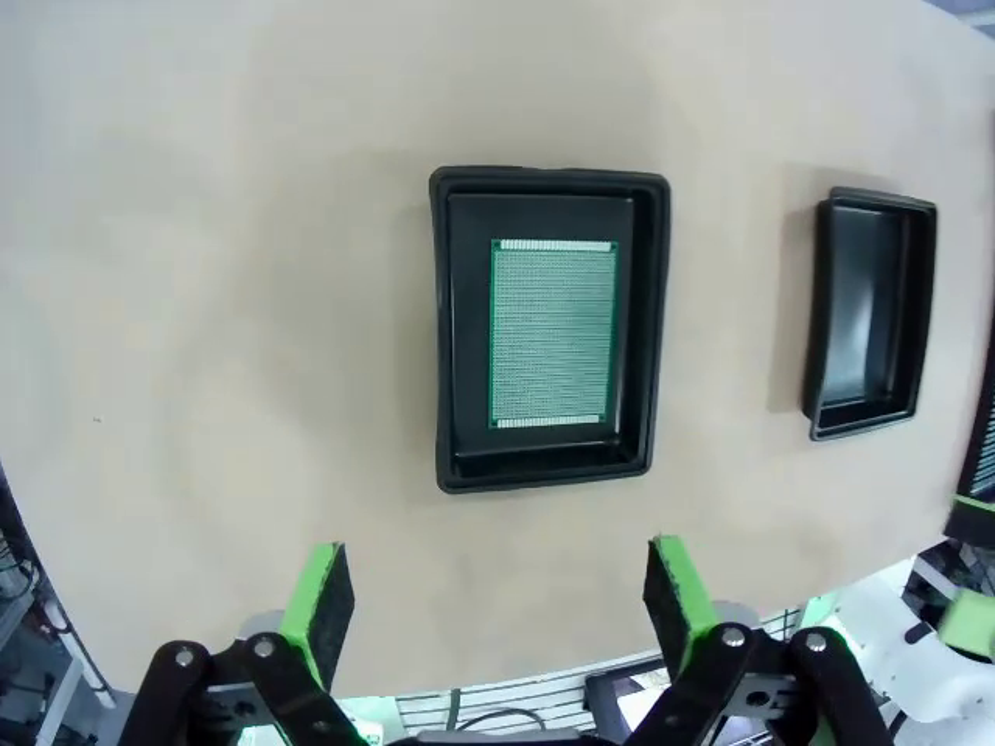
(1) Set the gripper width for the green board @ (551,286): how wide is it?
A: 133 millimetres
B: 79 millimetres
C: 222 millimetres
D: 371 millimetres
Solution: B: 79 millimetres
